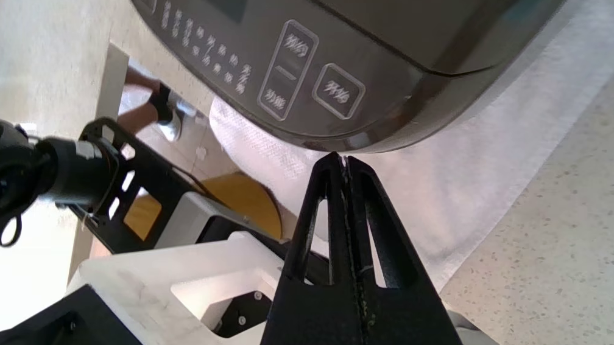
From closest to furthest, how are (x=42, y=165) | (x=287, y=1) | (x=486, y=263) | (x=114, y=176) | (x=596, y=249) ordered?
(x=287, y=1), (x=596, y=249), (x=486, y=263), (x=42, y=165), (x=114, y=176)

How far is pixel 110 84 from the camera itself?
64.5 centimetres

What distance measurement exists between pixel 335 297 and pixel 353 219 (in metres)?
0.026

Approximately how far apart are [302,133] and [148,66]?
435 millimetres

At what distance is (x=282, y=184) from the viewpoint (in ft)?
1.464

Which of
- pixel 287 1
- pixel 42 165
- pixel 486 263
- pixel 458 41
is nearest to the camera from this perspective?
pixel 458 41

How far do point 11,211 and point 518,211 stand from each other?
56.5 centimetres

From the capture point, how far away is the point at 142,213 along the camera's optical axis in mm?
566

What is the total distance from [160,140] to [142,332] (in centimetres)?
162.4

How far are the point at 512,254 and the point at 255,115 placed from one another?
0.268 metres

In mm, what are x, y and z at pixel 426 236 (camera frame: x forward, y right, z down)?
(380, 115, 62)

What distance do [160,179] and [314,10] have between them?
44.0cm

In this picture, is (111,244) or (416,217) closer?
(416,217)

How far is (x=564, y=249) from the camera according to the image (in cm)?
32.5

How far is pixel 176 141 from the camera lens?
170.7cm

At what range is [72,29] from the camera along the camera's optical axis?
64.8cm

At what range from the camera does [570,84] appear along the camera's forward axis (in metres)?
0.302

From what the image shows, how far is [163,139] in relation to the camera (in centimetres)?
173.9

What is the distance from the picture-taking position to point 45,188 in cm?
50.3

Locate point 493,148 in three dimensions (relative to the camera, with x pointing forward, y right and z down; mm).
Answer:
(334, 158, -20)

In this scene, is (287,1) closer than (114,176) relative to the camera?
Yes

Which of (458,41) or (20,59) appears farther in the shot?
(20,59)

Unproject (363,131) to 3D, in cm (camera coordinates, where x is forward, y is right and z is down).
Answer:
(18.5, 2.6, -1.9)
